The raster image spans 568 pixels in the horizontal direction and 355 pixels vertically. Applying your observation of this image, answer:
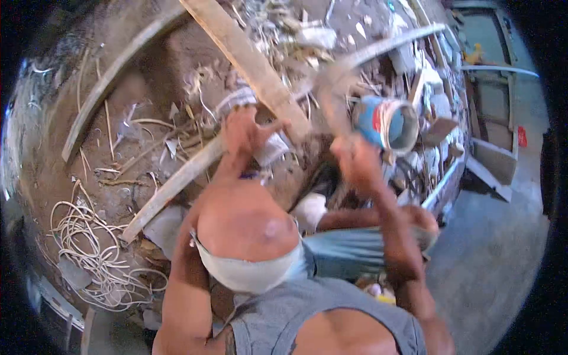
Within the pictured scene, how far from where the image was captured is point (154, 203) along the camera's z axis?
1.372 feet

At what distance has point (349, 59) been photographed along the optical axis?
1.738ft

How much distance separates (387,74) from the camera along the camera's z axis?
1.939 ft

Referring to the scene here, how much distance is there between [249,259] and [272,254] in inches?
0.85

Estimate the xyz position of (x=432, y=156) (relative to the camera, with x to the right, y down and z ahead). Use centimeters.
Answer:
(92.9, -10.3, 79.3)

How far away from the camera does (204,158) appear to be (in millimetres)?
433

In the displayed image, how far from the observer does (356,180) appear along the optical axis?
324 mm

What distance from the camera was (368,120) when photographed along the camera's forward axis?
0.54 metres

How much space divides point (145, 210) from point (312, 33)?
30.31 inches

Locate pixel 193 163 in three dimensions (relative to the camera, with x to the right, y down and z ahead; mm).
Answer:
(-213, -27, 428)

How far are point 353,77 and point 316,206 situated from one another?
1.632 feet

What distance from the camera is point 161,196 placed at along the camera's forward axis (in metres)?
0.42

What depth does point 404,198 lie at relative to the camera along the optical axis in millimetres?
778

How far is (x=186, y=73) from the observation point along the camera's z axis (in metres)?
0.43

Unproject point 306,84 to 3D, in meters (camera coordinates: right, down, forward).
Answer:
(0.097, -0.300, 0.553)

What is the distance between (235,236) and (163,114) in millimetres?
475
